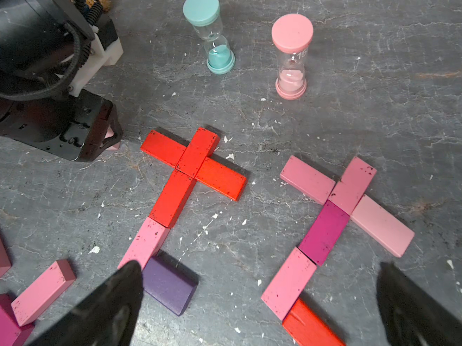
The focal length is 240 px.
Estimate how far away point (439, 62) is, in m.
0.328
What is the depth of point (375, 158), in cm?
29.2
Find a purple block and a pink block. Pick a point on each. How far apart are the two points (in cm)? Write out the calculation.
Purple block: pixel (328, 227), depth ≈ 25.9 cm
Pink block: pixel (290, 280), depth ≈ 24.6 cm
Offset in the image plane ≈ 6.3 cm
Depth offset = 25.9 - 24.6 = 1.3 cm
Distance = sqrt(offset in the image plane^2 + depth offset^2) = sqrt(6.3^2 + 1.3^2) = 6.4 cm
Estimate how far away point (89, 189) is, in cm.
31.9
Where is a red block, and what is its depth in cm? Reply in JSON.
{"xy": [203, 143], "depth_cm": 30.8}
